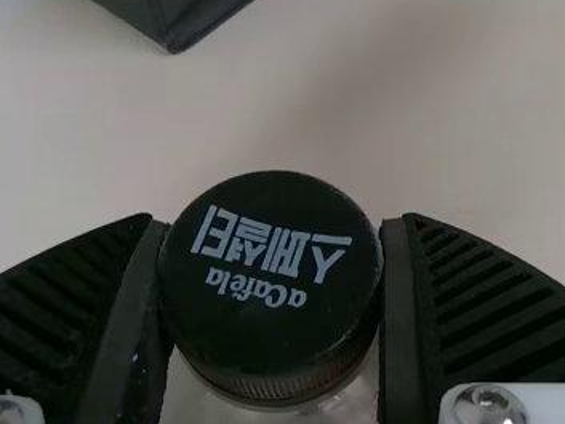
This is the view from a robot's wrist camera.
[INFO] distance camera to the round black cap: 4.3 inches.
[INFO] the round black cap_width: 1.5 inches.
